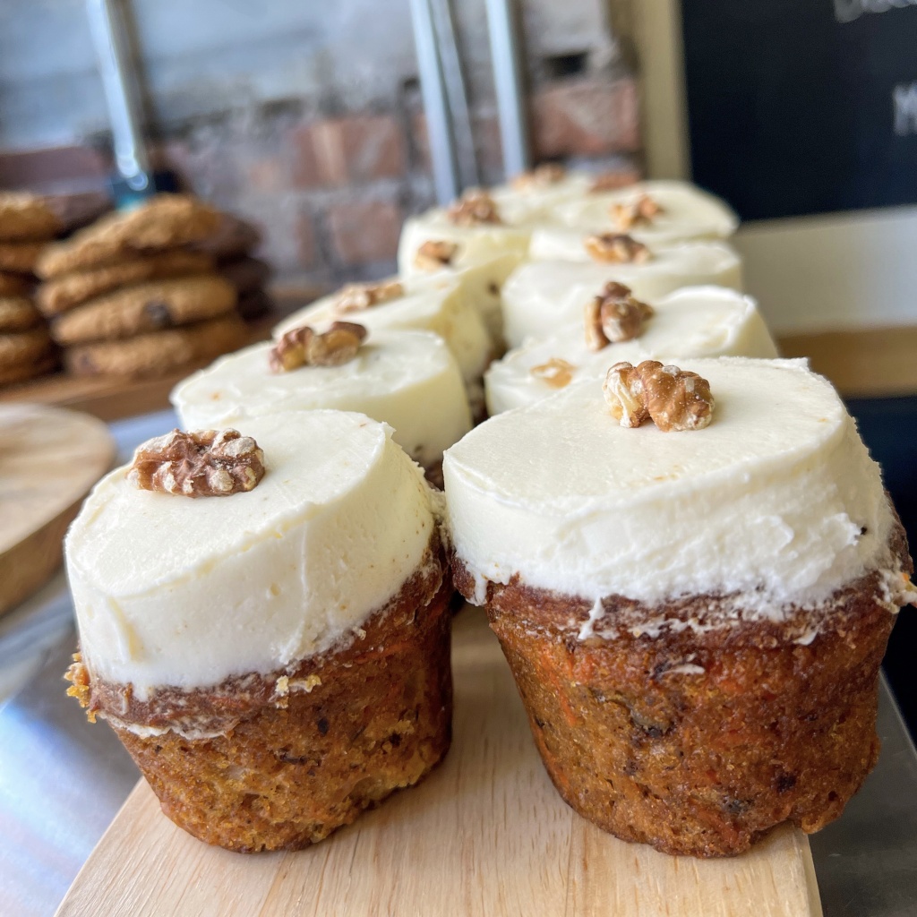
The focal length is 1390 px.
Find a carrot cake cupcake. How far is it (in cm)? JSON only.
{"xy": [267, 623], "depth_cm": 24.3}
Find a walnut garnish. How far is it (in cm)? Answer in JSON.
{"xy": [198, 463], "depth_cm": 25.4}
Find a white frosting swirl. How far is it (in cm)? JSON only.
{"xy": [675, 496], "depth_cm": 23.2}
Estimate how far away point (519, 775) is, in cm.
27.1
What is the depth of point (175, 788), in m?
0.259
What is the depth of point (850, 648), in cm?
23.8
